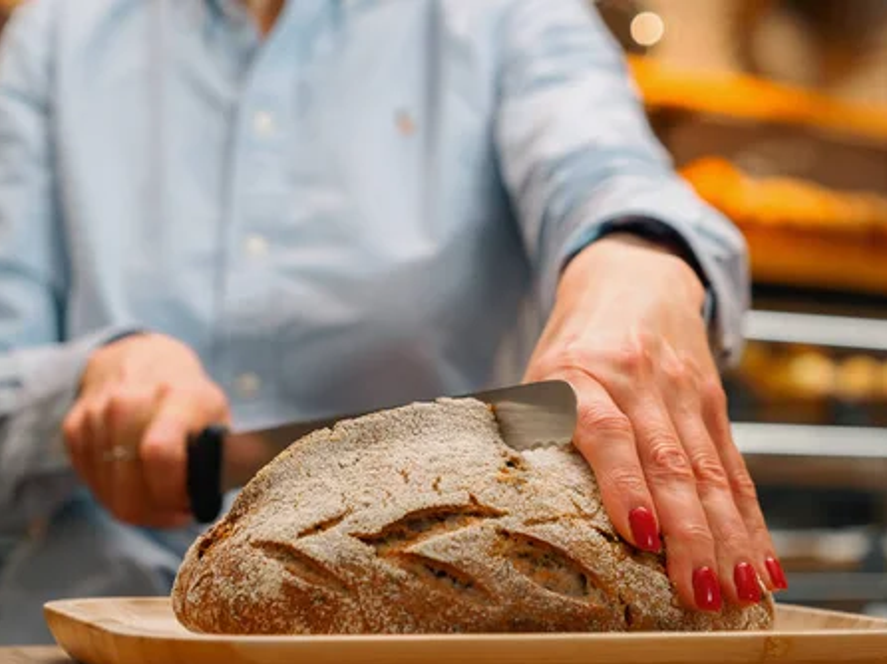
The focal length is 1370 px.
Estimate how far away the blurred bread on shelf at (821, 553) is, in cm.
369.7
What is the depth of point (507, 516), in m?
0.757
